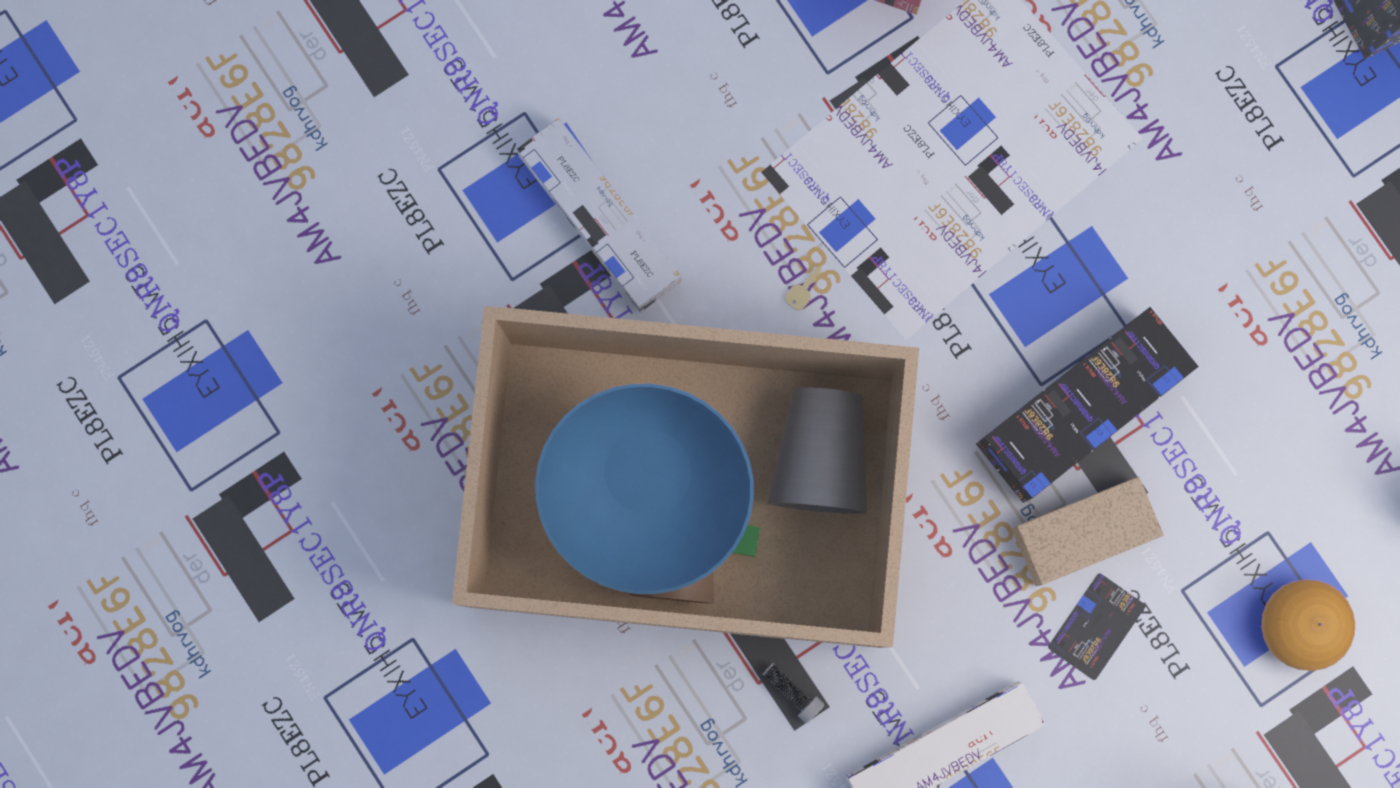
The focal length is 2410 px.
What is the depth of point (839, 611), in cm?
223.7
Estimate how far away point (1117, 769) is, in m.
2.223
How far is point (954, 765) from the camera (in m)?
2.184
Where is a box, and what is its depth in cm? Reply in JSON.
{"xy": [954, 743], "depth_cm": 218.6}
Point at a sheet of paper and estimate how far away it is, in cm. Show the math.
Pixel: (951, 158)
Edge pixels: (834, 255), (1069, 55)
Apparent size = sqrt((1069 - 834)^2 + (255 - 55)^2) = 309 px
Actual size: about 29.6 cm
Distance from the camera = focal length * actual size / apparent size = 2410 * 29.6 / 309 = 230.9 cm
